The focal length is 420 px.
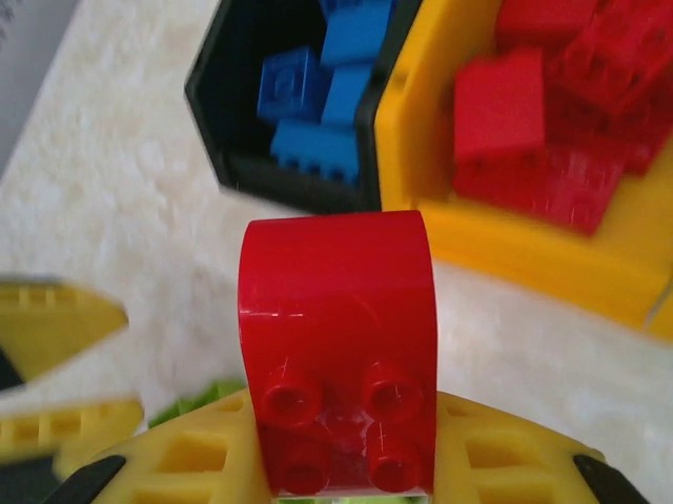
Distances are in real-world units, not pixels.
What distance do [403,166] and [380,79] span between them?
34mm

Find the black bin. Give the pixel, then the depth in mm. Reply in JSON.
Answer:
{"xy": [294, 184], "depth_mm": 217}

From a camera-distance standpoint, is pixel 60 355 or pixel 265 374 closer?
pixel 265 374

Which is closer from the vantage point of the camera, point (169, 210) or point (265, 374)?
point (265, 374)

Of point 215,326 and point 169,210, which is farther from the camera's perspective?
point 169,210

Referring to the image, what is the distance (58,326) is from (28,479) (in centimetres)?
9.2

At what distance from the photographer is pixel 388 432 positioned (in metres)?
0.077

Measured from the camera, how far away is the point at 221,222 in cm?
29.6

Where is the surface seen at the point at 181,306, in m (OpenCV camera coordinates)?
(-0.112, 0.036, 0.299)

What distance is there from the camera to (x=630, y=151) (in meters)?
0.161

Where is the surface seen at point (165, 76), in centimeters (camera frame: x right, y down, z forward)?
(-15.3, -16.1, 36.7)

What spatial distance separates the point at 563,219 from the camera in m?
0.170

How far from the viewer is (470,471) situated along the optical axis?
0.061 meters

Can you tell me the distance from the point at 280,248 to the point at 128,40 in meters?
0.444

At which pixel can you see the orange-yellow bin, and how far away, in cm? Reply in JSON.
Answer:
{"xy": [526, 252], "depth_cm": 15.5}

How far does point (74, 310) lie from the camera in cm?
20.7

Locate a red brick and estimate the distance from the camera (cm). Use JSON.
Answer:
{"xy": [337, 315], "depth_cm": 7.0}

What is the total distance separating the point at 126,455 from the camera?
0.221 feet

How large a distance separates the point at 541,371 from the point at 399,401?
0.138m

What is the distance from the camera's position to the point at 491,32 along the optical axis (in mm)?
187
